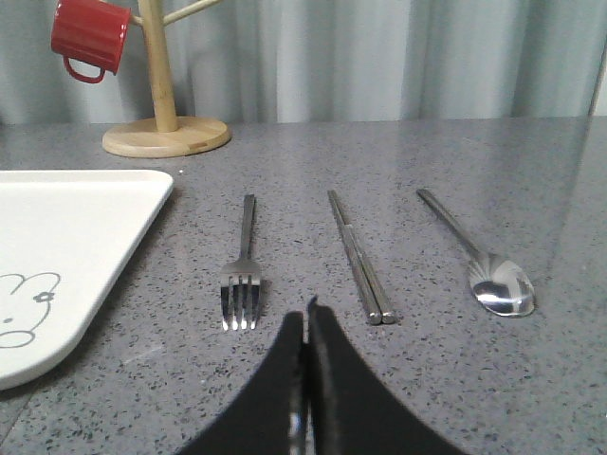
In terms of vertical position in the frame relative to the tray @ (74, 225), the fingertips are further down.
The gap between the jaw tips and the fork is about 6.4 inches.
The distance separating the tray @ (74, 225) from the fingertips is 12.1 inches.
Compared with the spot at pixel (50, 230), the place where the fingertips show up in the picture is lower.
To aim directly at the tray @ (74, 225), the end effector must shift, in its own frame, down.
